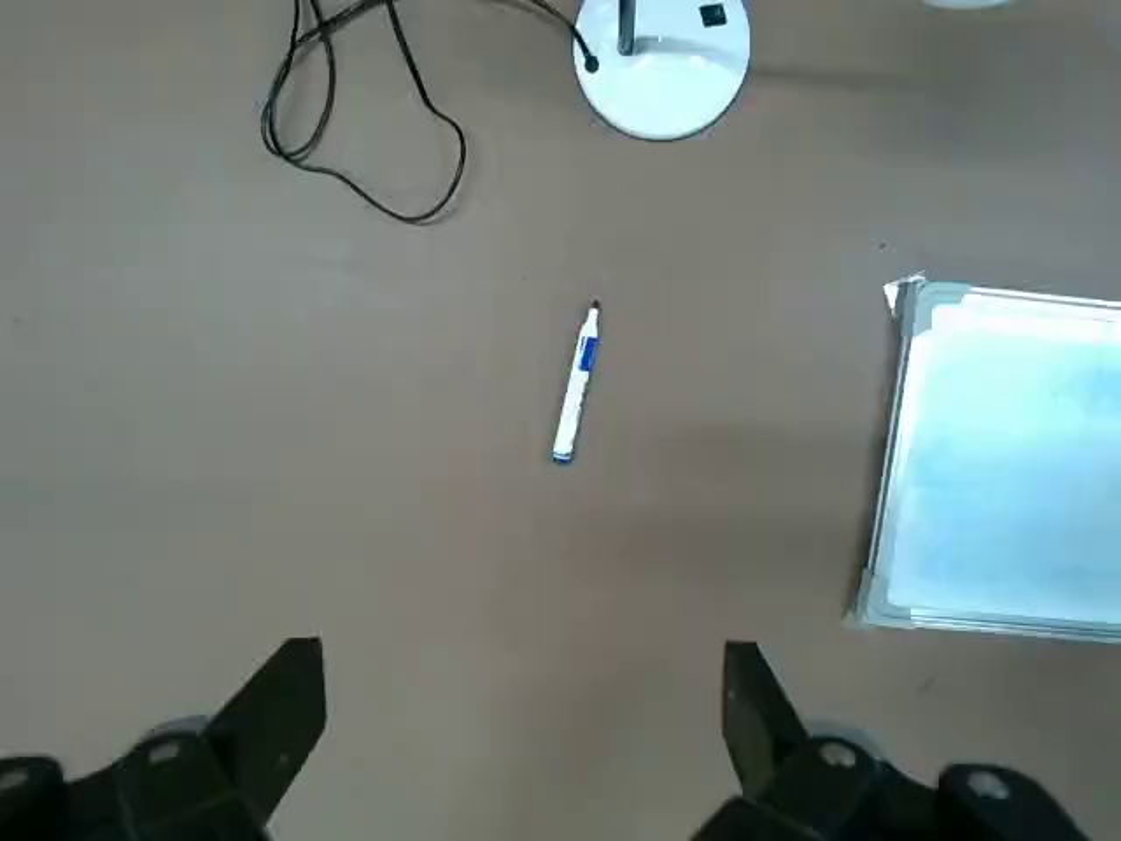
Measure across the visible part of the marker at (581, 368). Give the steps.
Physical size ≈ 13.6 cm
Edges: (560, 463), (596, 301)
Apparent size = √((596 - 560)² + (463 - 301)²) = 166 px
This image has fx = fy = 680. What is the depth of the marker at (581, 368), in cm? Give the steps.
Distance = focal length · physical size / apparent size = 680 · 13.6 / 166 = 55.7 cm
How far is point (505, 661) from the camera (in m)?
0.592
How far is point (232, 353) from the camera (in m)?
0.558
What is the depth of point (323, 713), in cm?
13.8
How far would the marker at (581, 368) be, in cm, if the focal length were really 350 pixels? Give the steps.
Distance = focal length · physical size / apparent size = 350 · 13.6 / 166 = 28.7 cm
